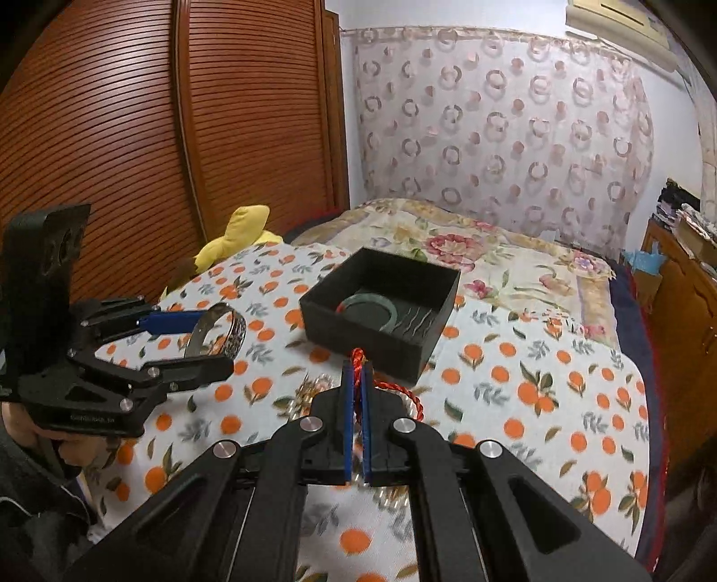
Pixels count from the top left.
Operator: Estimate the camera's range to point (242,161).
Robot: Roughly 854 mm.
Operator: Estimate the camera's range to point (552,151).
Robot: Roughly 1310 mm.
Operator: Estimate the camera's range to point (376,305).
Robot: Roughly 338 mm.
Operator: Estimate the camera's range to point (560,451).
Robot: Roughly 168 mm.
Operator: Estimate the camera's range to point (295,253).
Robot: Roughly 473 mm.
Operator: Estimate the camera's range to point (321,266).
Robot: Roughly 434 mm.
